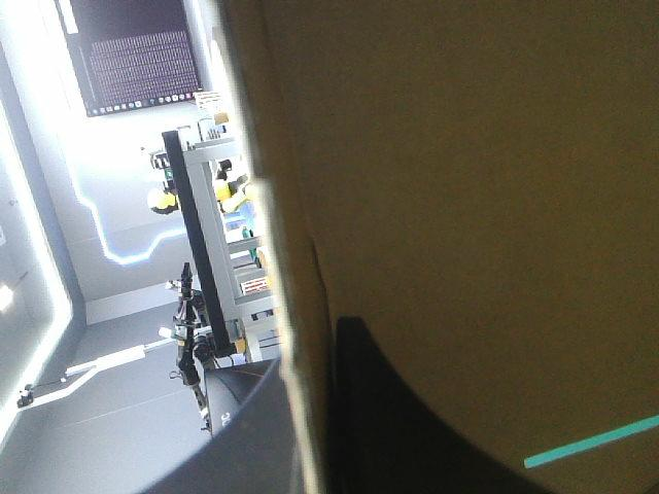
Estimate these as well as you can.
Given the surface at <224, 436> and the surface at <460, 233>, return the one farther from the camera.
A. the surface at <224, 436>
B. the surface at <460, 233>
B.
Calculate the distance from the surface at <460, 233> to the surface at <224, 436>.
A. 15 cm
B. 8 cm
B.
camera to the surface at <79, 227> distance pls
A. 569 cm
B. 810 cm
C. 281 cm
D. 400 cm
D.
